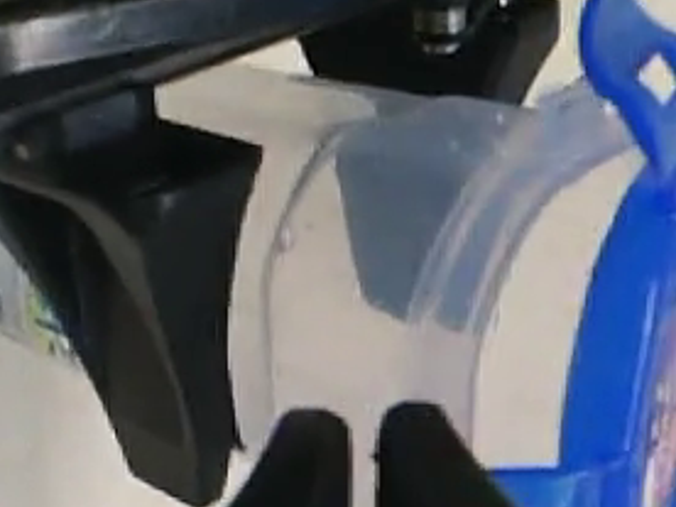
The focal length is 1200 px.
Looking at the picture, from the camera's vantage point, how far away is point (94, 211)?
16.0cm

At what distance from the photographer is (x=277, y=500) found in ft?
0.311

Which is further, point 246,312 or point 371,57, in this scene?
point 371,57

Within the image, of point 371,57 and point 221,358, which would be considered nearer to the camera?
point 221,358

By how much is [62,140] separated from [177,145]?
1.8 centimetres

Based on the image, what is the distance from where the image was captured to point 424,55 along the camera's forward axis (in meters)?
0.212

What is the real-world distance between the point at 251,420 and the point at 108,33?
0.061 m

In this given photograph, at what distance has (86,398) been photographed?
34.5 cm

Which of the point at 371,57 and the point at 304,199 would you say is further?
the point at 371,57

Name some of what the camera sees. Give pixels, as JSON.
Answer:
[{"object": "clear container", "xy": [378, 199]}]

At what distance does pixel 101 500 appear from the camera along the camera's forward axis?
349mm

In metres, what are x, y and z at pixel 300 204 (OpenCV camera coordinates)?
(-0.005, -0.007, 0.171)

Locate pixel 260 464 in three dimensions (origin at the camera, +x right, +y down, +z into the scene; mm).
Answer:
(-6, 18, 102)

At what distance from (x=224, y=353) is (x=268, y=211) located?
0.073 feet

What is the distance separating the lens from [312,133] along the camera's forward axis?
17.7 cm

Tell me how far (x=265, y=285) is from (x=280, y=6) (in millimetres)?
40

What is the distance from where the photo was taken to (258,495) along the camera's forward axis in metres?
0.096

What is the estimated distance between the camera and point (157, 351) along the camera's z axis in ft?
0.565
